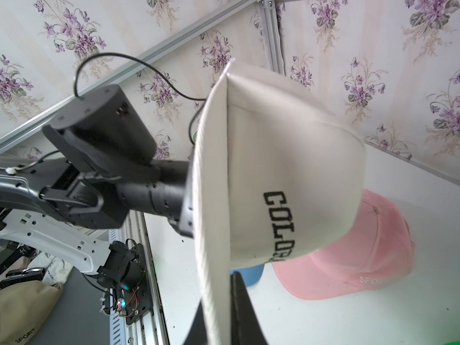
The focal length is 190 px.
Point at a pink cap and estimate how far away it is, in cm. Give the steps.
Location: (361, 254)
Edge pixels: (301, 299), (404, 218)
Size in the image = √((404 − 301)² + (299 − 218)²) = 131 px
True size ≈ 23.5 cm
Depth = focal length × true size / size in the image = 190 × 23.5 / 131 = 34.1 cm
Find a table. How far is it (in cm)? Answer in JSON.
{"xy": [435, 239], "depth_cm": 38.0}
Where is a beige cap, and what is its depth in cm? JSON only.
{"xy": [11, 314], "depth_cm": 51.0}
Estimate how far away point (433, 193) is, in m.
0.432
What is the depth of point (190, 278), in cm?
50.4
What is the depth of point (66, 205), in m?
0.203
